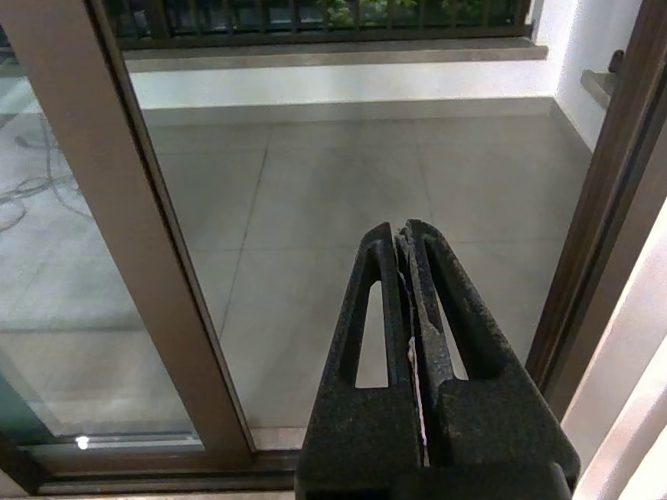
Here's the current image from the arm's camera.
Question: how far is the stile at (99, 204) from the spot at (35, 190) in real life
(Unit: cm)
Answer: ~7.1 centimeters

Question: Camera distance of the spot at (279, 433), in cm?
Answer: About 95.9 centimeters.

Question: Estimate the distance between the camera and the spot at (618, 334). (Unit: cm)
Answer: 64.4 centimeters.

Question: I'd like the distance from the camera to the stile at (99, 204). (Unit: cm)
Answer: Maybe 56.8 centimeters.

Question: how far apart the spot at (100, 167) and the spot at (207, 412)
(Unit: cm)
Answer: Approximately 50.3 centimeters.

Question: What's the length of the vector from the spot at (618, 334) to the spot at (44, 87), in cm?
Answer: Estimated: 73.0 centimeters.

